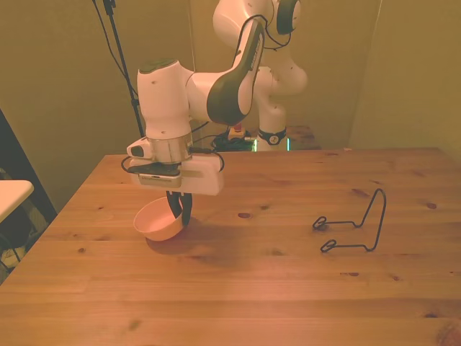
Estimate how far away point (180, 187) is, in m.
0.586
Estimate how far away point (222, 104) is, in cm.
51.2
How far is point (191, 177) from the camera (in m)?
0.567
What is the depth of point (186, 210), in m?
0.622
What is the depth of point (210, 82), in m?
0.524
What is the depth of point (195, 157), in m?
0.553
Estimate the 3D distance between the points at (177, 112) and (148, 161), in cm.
12.8
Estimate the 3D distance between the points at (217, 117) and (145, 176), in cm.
20.3
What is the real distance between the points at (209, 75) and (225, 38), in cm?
17.0
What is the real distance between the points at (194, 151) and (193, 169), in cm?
3.6
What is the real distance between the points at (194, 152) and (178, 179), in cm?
6.8
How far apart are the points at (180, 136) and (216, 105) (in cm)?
8.7
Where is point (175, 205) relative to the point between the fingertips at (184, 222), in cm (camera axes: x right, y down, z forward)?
-1.4, -4.3, -3.0
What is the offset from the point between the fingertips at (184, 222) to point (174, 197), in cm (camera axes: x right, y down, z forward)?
-1.4, -5.9, -3.8
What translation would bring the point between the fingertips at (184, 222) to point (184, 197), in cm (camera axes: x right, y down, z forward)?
0.8, -6.0, -4.7
